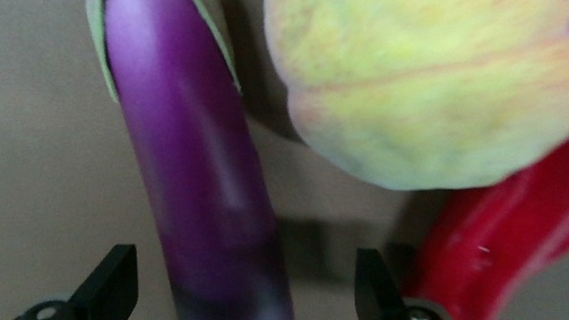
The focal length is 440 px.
finger alignment to the eggplant @ (197, 178): Left: 1 cm; up: 5 cm.
